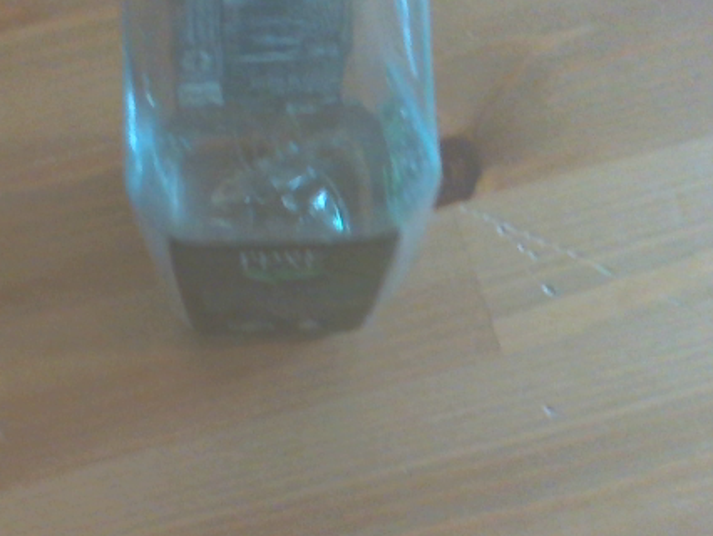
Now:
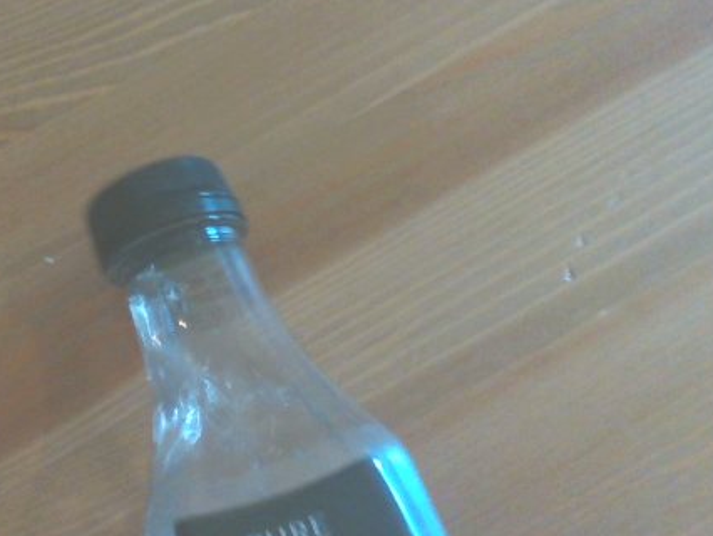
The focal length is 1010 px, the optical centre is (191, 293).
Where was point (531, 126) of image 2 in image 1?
out of view
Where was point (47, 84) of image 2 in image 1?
out of view
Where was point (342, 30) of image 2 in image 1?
out of view
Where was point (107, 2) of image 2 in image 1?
out of view
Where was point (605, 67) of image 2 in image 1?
out of view
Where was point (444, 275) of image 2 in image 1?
out of view
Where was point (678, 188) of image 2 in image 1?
out of view
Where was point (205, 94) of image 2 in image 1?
out of view
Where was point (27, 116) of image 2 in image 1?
out of view
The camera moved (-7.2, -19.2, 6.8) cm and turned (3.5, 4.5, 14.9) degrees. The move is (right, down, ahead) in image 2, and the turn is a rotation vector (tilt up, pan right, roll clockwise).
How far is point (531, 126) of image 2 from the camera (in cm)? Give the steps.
Match in image 1: out of view, so can't triangulate
Depth by eye ≈ 30.5 cm
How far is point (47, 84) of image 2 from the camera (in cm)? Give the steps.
Match in image 1: out of view, so can't triangulate
Depth by eye ≈ 31.8 cm
